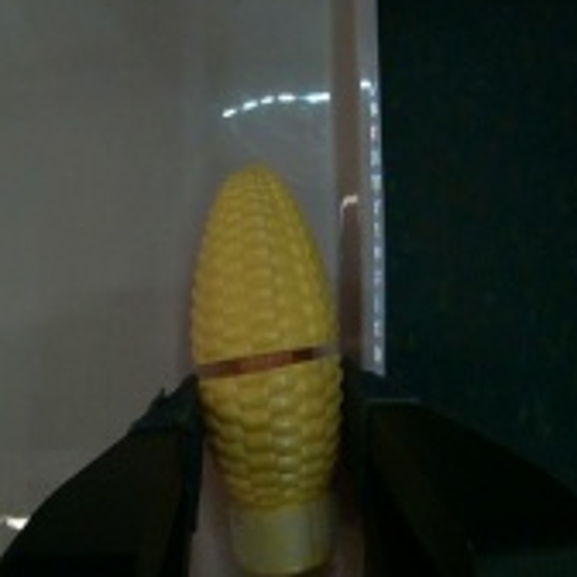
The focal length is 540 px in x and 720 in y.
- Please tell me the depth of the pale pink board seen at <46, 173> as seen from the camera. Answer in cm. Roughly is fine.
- About 16cm
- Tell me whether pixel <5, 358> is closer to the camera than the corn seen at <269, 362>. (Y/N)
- N
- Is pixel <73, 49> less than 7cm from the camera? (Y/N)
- N
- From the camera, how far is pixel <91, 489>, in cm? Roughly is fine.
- About 9cm
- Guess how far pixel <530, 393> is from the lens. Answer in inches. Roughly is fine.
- About 6in
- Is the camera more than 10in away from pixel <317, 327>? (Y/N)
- N
